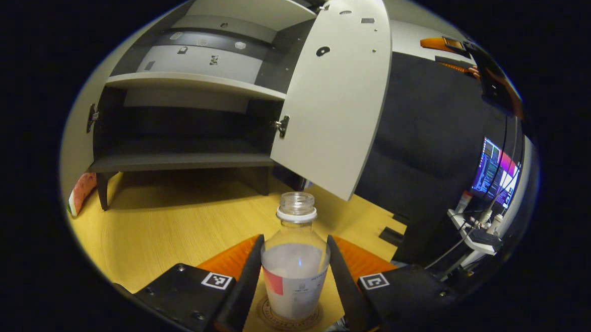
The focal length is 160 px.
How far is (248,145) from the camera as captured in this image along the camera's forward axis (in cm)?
44.3

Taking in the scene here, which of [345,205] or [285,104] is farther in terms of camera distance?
[345,205]

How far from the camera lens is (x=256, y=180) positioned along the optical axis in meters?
0.425

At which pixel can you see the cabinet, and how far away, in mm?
(186, 113), 391 mm

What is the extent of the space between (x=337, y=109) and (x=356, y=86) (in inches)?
2.33

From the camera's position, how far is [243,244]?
120 mm

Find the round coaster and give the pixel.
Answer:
(289, 324)

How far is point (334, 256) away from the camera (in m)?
0.112

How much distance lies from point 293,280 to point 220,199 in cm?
30.8

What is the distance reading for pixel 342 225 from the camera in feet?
1.166

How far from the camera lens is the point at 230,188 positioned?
40.5cm

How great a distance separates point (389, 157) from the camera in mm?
807

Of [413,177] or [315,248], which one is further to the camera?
[413,177]

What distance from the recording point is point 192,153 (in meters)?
0.283

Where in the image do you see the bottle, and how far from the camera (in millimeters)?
(295, 274), 93 millimeters

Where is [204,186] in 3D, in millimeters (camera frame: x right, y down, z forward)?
(-243, 60, 377)

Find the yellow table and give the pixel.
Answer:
[166, 229]

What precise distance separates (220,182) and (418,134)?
1072 millimetres

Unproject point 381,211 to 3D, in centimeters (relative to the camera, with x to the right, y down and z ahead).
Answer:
(28.9, 16.9, 46.5)

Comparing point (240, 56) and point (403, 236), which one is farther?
point (240, 56)

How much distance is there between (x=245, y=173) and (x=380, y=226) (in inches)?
16.82
